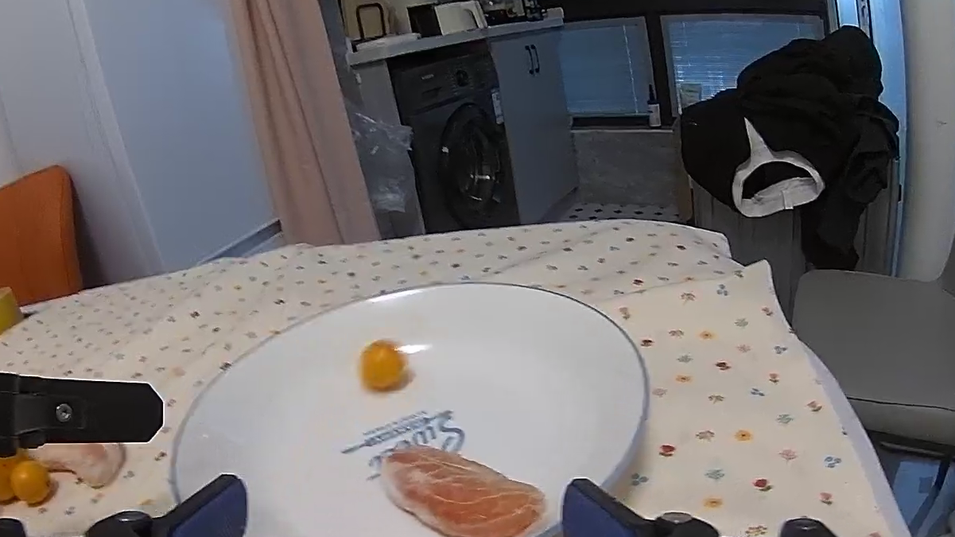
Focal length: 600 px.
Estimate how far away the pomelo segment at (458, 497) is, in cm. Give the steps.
Actual span: about 3.0 cm
Opposite edges: (442, 535), (474, 461)
Span in the image = sqrt((474 - 442)^2 + (535 - 461)^2) = 81 px
Distance = focal length * actual span / span in the image = 600 * 3.0 / 81 = 22.2 cm
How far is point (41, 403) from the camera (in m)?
0.13
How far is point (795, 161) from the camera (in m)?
0.84
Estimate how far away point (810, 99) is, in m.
0.79
